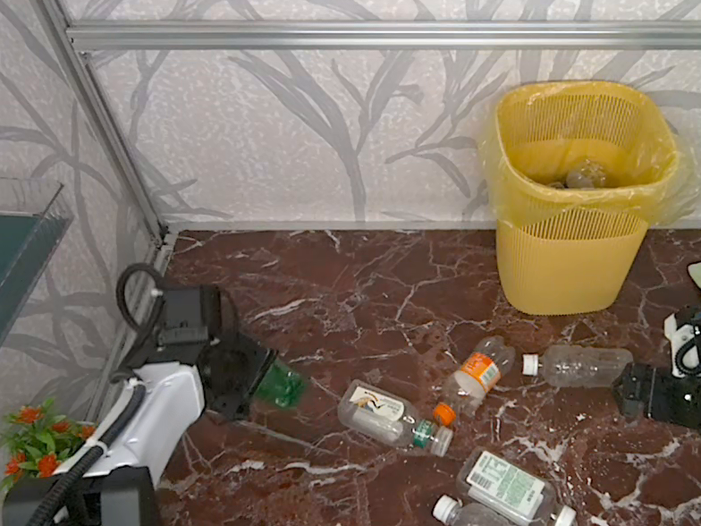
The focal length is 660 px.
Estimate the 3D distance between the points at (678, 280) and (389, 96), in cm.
59.5
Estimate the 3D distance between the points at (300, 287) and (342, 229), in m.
0.148
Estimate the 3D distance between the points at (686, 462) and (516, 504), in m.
0.268
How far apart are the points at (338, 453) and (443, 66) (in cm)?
61.2
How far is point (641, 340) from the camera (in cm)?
108.3
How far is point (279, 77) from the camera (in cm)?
104.5
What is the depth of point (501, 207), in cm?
92.8
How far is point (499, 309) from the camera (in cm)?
112.5
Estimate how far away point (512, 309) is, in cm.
112.2
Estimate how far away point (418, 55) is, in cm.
102.1
